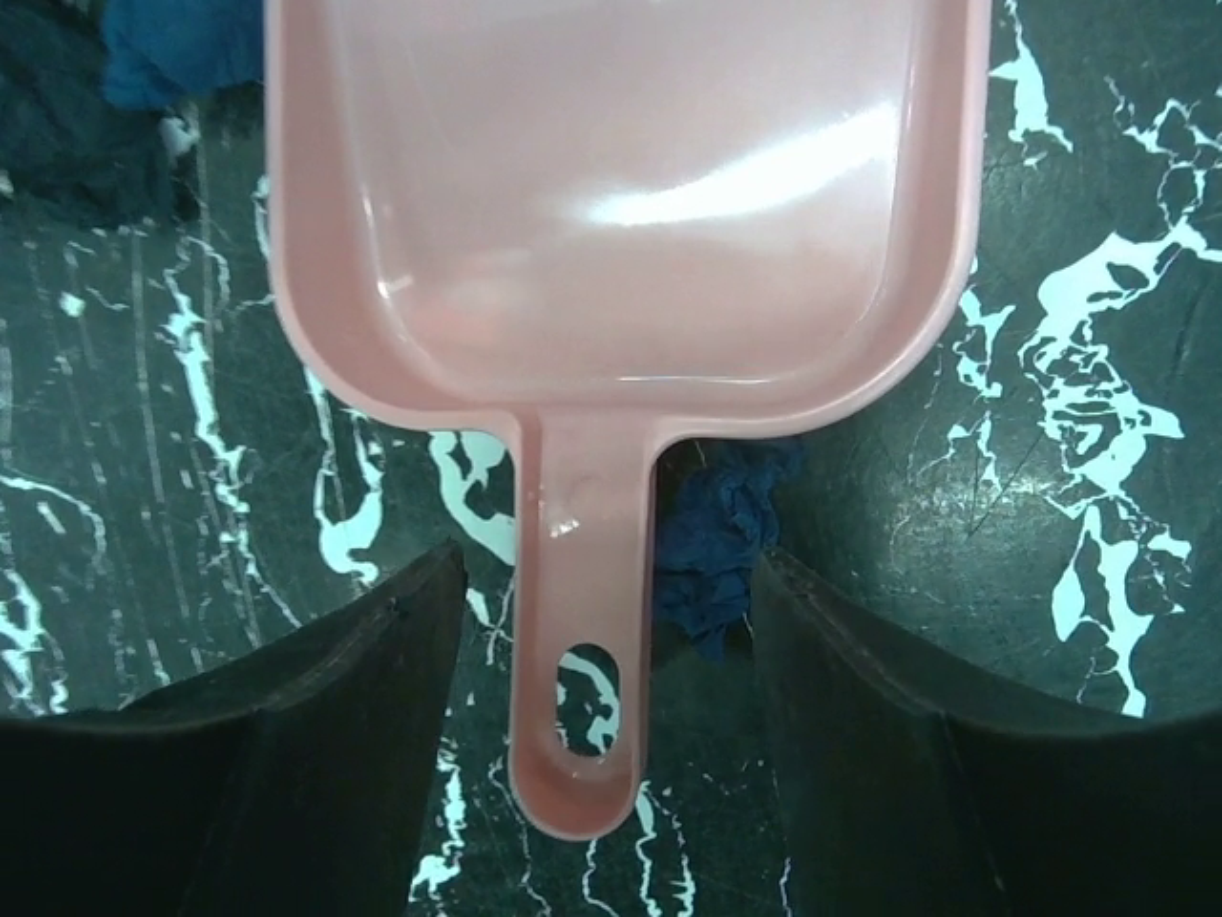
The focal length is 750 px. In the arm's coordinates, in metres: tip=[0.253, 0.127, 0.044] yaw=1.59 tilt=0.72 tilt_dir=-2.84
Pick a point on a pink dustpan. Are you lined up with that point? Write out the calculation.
Pink dustpan: pixel (596, 234)
Where the gripper would land if lowered straight down: (604, 565)
Gap right in the picture ≈ -0.009 m
Gap up in the picture ≈ 0.067 m
Picture right, in the arm's axes = (cos(yaw), sin(yaw)) = (cos(1.59), sin(1.59)) = (-0.019, 1.000)
Picture up, in the arm's axes = (-sin(yaw), cos(yaw)) = (-1.000, -0.019)
Move = gap right × picture right + gap up × picture up = -0.009 × (-0.019, 1.000) + 0.067 × (-1.000, -0.019) = (-0.067, -0.010) m
Target = tip + move = (0.253, 0.127) + (-0.067, -0.010) = (0.186, 0.117) m
Length of the move = √((-0.067)² + (-0.010)²) = 0.068 m
Lined up (within 0.02 m)? 0.068 ≥ 0.02, so no
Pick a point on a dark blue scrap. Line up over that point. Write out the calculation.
Dark blue scrap: pixel (718, 526)
Where the gripper would land if lowered straight down: (604, 565)
Gap right in the picture ≈ 0.020 m
Gap up in the picture ≈ 0.005 m
Picture right, in the arm's axes = (cos(yaw), sin(yaw)) = (cos(1.59), sin(1.59)) = (-0.019, 1.000)
Picture up, in the arm's axes = (-sin(yaw), cos(yaw)) = (-1.000, -0.019)
Move = gap right × picture right + gap up × picture up = 0.020 × (-0.019, 1.000) + 0.005 × (-1.000, -0.019) = (-0.005, 0.020) m
Target = tip + move = (0.253, 0.127) + (-0.005, 0.020) = (0.248, 0.147) m
Length of the move = √((-0.005)² + 0.020²) = 0.021 m
Lined up before the move (within 0.02 m)? 0.021 ≥ 0.02, so no
